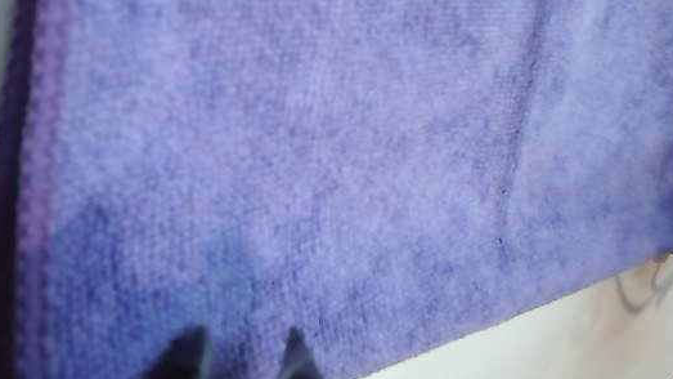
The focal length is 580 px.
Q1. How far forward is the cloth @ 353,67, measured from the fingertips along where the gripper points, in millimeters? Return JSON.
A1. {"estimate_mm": 59}

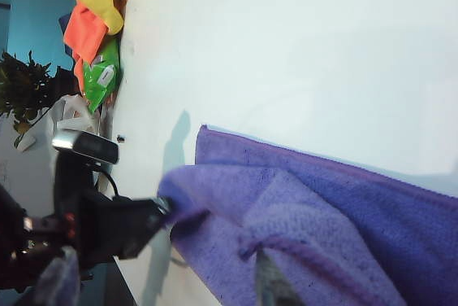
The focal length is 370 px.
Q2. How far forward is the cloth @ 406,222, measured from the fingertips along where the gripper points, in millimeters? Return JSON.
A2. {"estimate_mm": 50}

